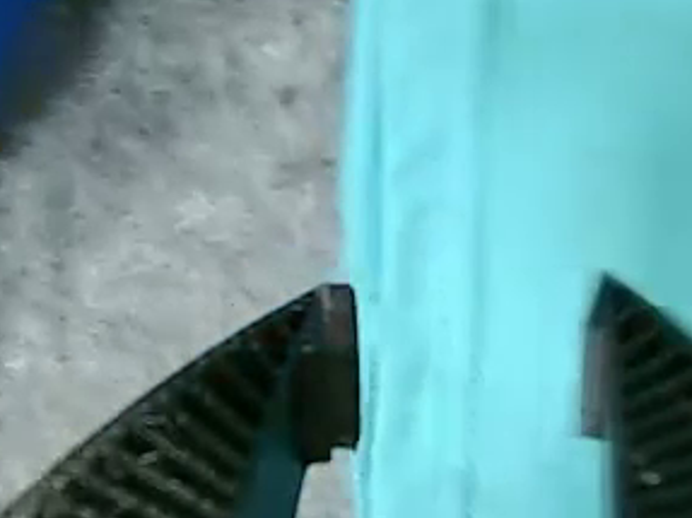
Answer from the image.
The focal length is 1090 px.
Q1. Estimate the distance from the camera to the point at (1, 99).
A1. 7.8 inches

Q2. depth of the point at (321, 116)
A2. 7.6 inches

Q3. Give me the depth of the point at (565, 350).
A3. 7.6 inches

Q4. how far is the point at (401, 186) from the point at (13, 336) in real life
A4. 3.0 inches

